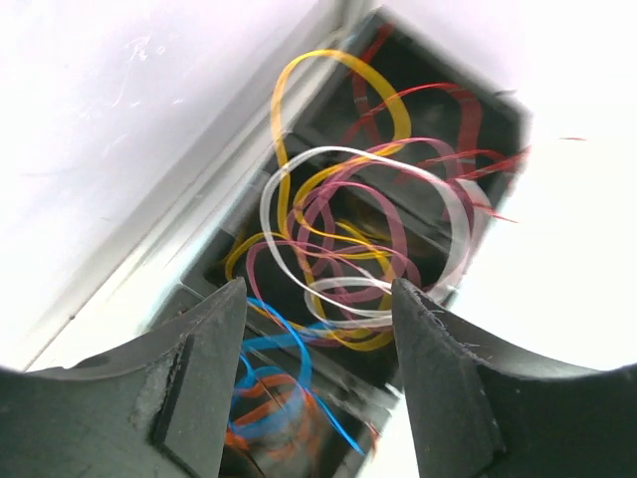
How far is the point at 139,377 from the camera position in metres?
0.065

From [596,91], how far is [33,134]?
1.224 ft

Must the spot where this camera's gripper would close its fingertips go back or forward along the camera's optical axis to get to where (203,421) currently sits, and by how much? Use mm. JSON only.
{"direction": "back", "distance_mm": 51}

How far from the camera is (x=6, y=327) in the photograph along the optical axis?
0.826 feet

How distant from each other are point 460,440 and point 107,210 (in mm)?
266

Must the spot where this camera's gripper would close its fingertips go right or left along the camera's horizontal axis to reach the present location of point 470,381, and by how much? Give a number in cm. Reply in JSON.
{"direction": "right", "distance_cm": 3.0}

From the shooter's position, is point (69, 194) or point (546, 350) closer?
point (69, 194)

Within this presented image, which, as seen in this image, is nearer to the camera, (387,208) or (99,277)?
(387,208)

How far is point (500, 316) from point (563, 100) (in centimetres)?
19.4

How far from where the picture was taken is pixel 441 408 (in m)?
0.091

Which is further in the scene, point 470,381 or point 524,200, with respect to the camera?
point 524,200

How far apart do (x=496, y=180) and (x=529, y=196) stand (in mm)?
73

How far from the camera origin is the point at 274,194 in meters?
0.265

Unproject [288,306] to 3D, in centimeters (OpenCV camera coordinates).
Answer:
(-2.7, 5.2, 31.7)

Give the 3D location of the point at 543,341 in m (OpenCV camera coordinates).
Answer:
(0.203, 0.091, 0.353)

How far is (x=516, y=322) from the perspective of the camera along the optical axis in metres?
0.352

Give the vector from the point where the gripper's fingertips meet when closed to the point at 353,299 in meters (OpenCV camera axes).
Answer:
(0.028, 0.030, 0.174)

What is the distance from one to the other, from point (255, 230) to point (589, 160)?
31.5 centimetres

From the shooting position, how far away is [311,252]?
1.059 ft

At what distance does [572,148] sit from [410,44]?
0.627 ft

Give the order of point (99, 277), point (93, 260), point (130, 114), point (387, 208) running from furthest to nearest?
point (99, 277)
point (93, 260)
point (387, 208)
point (130, 114)

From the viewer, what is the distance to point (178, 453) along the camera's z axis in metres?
0.081

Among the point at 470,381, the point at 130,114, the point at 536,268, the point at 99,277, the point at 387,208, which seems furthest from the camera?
the point at 536,268

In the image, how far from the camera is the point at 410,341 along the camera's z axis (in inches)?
4.76

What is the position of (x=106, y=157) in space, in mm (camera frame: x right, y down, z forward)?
(-125, -49, 224)

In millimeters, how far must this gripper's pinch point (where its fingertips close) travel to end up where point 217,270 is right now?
121

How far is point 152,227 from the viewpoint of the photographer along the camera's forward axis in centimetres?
35.8
